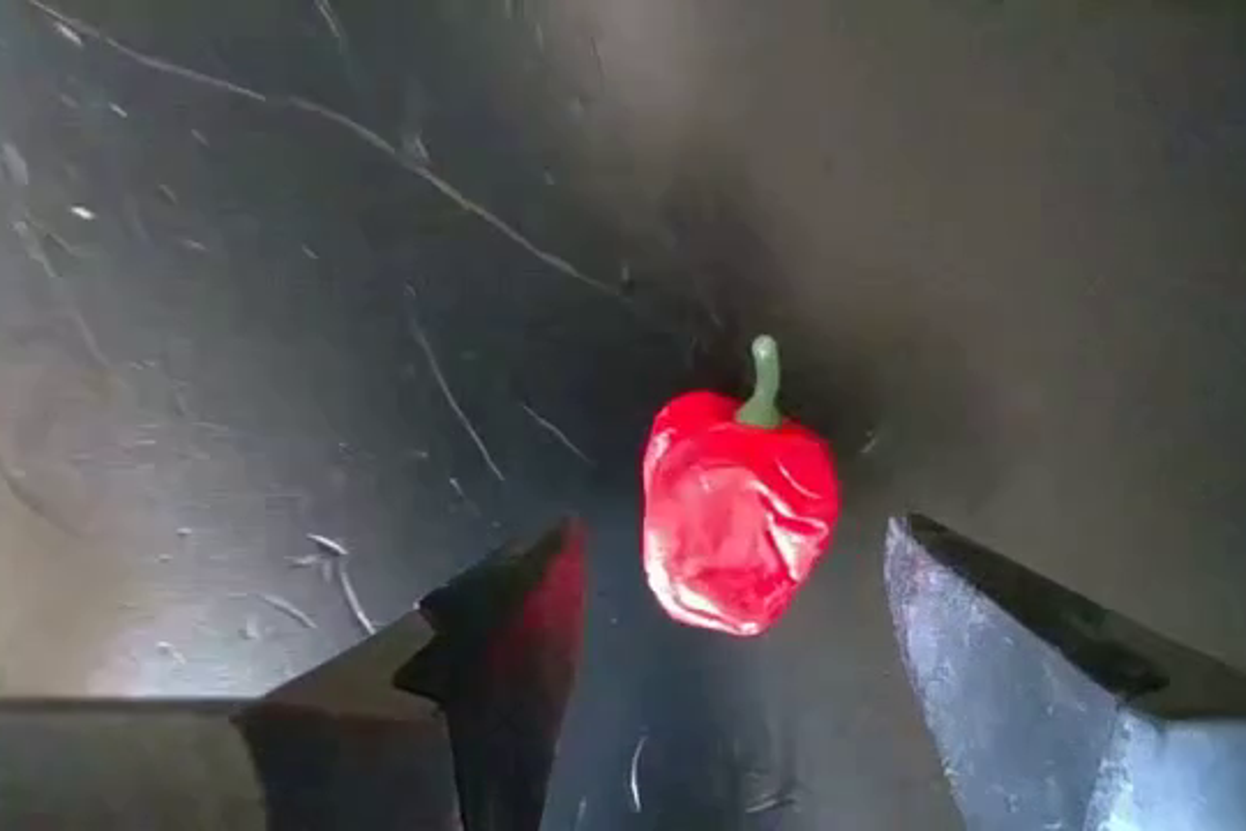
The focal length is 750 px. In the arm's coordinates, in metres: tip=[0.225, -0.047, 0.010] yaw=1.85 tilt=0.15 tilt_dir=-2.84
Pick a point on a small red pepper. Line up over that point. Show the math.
Small red pepper: pixel (737, 508)
Going straight down, the gripper lands at: (745, 552)
Offset right in the image: about -0.002 m
Offset up in the image: about 0.010 m
Image right, in the arm's axes = (cos(yaw), sin(yaw)) = (cos(1.85), sin(1.85)) = (-0.276, 0.961)
Image up, in the arm's axes = (-sin(yaw), cos(yaw)) = (-0.961, -0.276)
Move = offset right * image right + offset up * image up = -0.002 * (-0.276, 0.961) + 0.010 * (-0.961, -0.276) = (-0.009, -0.005) m
New position = tip + move = (0.225, -0.047) + (-0.009, -0.005) = (0.216, -0.052) m
Distance to move = sqrt((-0.009)^2 + (-0.005)^2) = 0.010 m
Lined up before the move (within 0.02 m)? 0.010 < 0.02, so yes
